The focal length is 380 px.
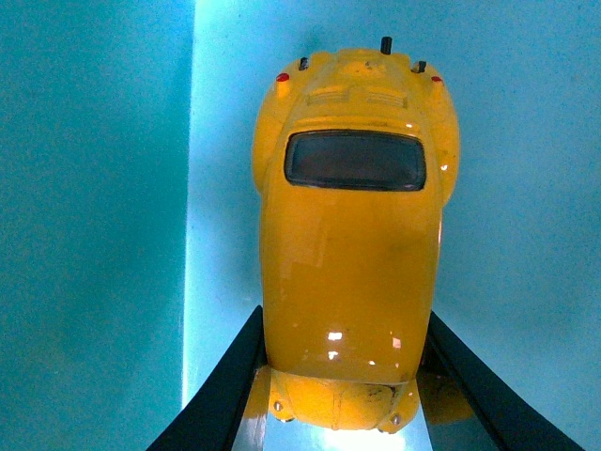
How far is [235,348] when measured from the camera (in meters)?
0.075

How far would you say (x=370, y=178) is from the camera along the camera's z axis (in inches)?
2.81

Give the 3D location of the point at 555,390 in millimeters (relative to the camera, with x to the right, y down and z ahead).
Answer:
(82, 51, 119)

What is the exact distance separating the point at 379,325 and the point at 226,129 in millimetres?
85

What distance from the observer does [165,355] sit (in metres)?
0.122

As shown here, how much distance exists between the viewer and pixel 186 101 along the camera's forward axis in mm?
123

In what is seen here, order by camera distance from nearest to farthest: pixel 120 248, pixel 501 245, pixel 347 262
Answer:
pixel 347 262, pixel 120 248, pixel 501 245

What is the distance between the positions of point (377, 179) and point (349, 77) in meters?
0.025

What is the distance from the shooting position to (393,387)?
8.2 cm

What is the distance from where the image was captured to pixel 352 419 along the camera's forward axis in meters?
0.087

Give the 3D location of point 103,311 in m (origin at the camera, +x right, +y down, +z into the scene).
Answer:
(-0.049, 0.020, 0.093)

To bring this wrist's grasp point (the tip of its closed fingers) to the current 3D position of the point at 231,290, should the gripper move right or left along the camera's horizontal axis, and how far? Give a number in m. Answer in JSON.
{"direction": "left", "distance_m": 0.033}

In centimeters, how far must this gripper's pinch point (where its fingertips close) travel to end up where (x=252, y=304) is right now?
3.8

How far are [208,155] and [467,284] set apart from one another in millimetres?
95

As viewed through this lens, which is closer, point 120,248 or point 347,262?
point 347,262

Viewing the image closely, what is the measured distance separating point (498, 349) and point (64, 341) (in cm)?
12.3

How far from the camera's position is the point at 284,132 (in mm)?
79

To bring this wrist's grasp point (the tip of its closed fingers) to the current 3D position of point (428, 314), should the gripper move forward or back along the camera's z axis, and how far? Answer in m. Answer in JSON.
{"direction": "back", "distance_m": 0.025}

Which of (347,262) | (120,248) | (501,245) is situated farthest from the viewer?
(501,245)

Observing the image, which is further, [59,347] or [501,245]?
[501,245]

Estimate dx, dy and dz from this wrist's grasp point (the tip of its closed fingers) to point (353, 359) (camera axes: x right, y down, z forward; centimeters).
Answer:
(0.2, 0.4, -2.6)

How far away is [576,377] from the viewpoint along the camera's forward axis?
117 millimetres

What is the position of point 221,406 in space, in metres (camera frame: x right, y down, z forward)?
(-0.014, 0.030, 0.065)

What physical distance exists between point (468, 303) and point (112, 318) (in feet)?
0.347

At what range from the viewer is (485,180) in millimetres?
118

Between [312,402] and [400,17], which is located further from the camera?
[400,17]
